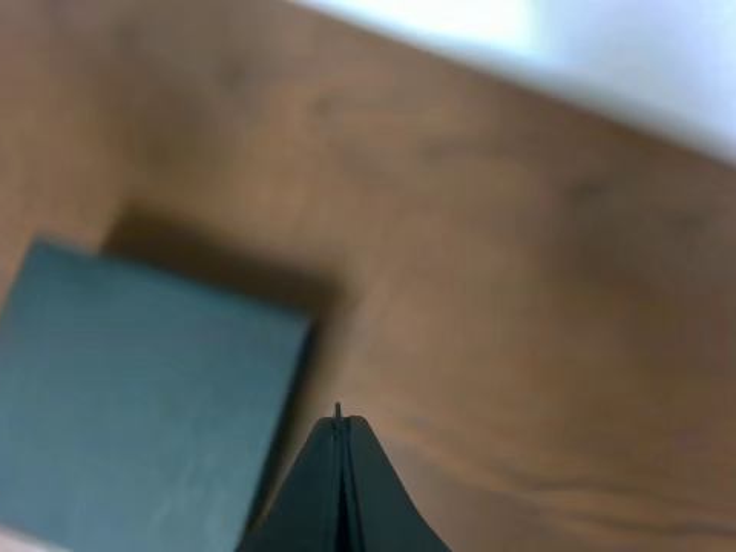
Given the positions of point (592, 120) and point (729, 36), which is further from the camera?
point (592, 120)

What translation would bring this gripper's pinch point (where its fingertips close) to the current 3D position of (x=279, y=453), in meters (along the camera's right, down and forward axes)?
(-0.064, 0.106, 0.297)

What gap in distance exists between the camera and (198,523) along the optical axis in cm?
30.0

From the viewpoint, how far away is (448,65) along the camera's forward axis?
1.540ft

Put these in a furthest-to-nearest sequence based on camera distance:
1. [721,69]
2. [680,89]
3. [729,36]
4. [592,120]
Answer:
[592,120]
[680,89]
[721,69]
[729,36]

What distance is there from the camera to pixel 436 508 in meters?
0.389

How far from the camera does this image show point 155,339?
1.057ft

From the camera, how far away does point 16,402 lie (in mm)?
309

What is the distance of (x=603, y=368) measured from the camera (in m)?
0.419

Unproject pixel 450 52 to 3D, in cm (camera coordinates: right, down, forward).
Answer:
(7.6, -21.0, 47.0)

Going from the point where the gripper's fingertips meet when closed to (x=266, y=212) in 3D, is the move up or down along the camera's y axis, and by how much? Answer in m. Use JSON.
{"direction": "up", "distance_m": 0.090}

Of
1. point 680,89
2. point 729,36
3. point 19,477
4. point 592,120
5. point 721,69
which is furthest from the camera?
point 592,120

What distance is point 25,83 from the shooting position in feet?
1.462

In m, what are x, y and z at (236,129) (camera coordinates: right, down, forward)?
(-0.120, -0.134, 0.446)

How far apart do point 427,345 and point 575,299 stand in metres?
0.133

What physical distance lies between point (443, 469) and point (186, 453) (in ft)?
0.654

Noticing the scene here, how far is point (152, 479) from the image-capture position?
0.304 metres

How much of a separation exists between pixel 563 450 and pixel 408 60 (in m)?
0.366

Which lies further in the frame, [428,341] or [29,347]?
[428,341]

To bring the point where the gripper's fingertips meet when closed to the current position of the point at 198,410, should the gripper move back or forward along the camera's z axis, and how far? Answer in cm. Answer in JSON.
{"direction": "forward", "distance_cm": 21.9}

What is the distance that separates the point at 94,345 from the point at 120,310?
2.8 cm

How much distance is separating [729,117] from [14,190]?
617 millimetres

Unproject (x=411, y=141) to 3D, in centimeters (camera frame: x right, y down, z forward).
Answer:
(3.9, -12.1, 45.2)

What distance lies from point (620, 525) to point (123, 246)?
0.462m

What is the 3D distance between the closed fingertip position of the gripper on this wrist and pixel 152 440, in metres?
0.260

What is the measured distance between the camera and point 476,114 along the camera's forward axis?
0.461 meters
